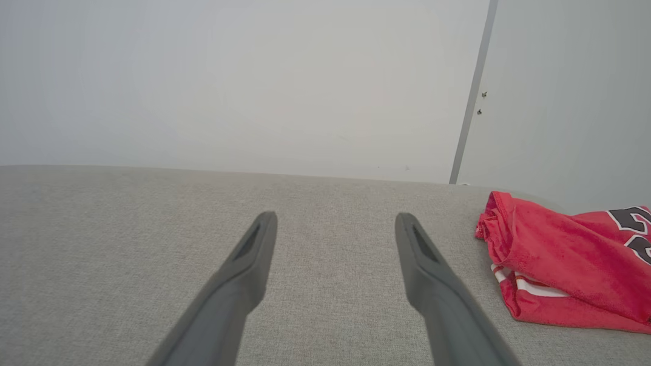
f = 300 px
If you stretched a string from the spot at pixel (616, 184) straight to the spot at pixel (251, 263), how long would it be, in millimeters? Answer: 922 millimeters.
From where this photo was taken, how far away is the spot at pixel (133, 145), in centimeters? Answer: 67 centimeters.
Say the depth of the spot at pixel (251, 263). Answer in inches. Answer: 4 inches.
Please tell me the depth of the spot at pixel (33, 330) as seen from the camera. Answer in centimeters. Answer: 23 centimeters.
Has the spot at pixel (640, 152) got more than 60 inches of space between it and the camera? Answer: No.
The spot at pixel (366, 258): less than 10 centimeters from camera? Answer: No.
